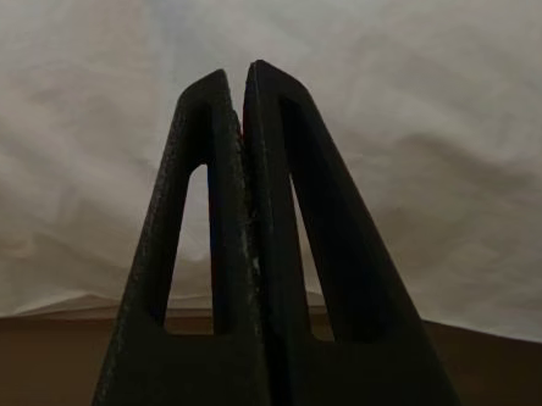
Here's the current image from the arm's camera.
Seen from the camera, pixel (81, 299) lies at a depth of five hundred seventeen millimetres.
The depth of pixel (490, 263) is four hundred fifty-three millimetres.
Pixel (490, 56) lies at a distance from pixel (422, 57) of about thirty-one millimetres.
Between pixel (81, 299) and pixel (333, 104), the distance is two hundred twenty-eight millimetres.
